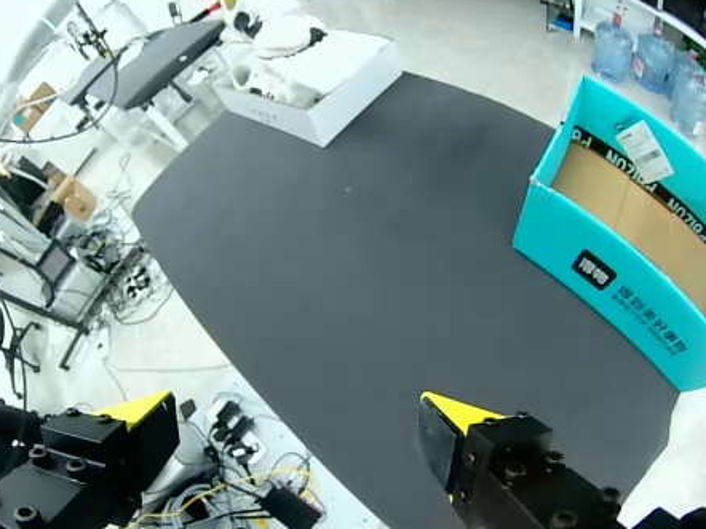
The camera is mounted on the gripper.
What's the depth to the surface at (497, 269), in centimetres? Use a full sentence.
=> Seen from the camera, the surface at (497, 269) lies at a depth of 46.8 cm.
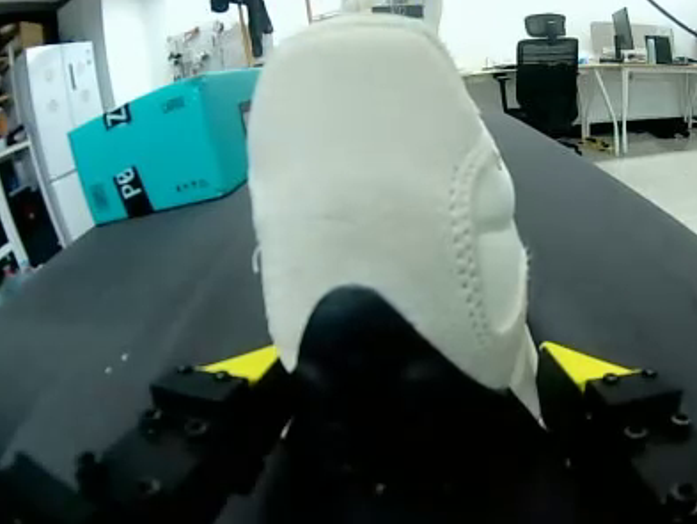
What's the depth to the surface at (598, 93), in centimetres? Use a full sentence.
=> Seen from the camera, the surface at (598, 93) lies at a depth of 259.8 cm.
